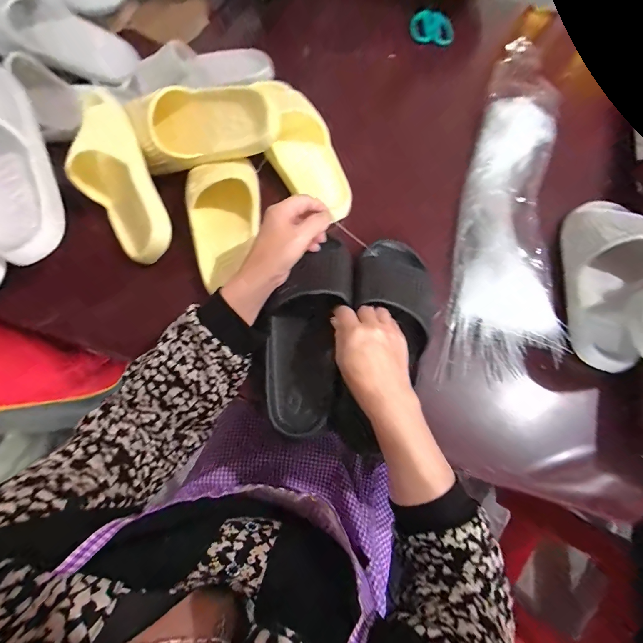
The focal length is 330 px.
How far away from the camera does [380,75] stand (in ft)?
2.921

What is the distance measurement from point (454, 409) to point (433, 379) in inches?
1.88

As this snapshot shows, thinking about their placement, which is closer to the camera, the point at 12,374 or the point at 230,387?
the point at 230,387

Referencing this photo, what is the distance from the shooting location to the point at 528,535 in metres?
0.918

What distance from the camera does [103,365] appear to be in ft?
1.870

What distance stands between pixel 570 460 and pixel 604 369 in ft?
0.424

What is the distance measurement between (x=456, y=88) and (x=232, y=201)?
0.808m

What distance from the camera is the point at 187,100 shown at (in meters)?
0.463

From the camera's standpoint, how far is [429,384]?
1.391 ft

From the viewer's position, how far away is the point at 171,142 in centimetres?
49.4

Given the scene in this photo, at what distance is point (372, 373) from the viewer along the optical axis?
1.090 ft

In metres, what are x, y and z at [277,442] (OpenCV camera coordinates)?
(-0.077, 0.216, 0.580)

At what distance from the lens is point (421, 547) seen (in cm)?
31.6

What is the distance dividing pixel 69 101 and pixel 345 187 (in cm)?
44.7

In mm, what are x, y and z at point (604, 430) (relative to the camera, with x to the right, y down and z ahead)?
(347, 134, 401)

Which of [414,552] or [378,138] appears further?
[378,138]

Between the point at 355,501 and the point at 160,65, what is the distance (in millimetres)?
804

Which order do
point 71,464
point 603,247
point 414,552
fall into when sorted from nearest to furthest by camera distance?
point 71,464, point 414,552, point 603,247

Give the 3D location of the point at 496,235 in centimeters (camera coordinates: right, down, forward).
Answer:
(25.1, -12.4, 46.9)

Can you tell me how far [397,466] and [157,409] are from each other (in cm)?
25.7

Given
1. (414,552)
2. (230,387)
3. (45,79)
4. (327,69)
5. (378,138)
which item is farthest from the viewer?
(378,138)

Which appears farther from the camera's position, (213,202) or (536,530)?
(536,530)

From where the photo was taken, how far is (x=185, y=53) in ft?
1.786
